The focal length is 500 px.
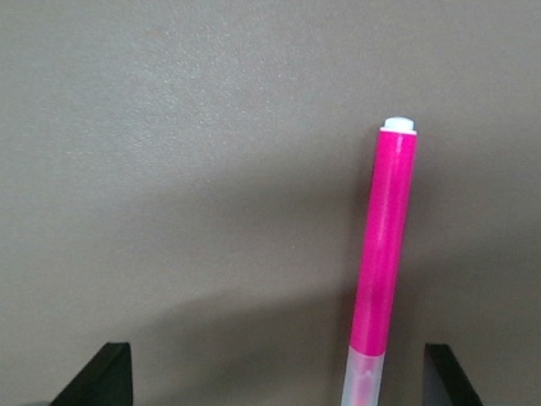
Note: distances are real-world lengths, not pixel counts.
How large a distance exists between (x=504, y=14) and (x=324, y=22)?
0.245 feet

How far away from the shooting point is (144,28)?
0.19 metres

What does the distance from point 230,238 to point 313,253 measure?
3.5 centimetres

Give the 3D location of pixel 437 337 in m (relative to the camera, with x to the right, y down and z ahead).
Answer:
(0.072, 0.058, 0.214)

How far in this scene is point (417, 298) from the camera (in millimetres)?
211

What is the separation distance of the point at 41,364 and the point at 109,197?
75 mm

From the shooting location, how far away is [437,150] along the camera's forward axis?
0.20 meters

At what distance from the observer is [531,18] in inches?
7.51

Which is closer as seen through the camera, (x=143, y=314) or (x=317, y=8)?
(x=317, y=8)

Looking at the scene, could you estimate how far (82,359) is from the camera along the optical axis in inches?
8.49

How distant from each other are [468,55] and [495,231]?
0.247 ft

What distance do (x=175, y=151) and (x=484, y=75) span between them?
13.0 cm

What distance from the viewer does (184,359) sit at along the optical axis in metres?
0.21

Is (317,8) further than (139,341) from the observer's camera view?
No

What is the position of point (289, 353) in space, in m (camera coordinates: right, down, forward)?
(0.008, 0.063, 0.215)

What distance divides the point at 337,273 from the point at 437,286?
0.04 meters

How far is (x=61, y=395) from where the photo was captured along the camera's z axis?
0.13 meters

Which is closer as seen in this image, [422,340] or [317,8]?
[317,8]

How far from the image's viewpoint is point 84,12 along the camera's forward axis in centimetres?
19.4

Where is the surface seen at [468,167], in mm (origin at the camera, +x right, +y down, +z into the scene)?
(83, -15, 201)

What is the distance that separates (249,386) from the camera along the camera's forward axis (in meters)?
0.22
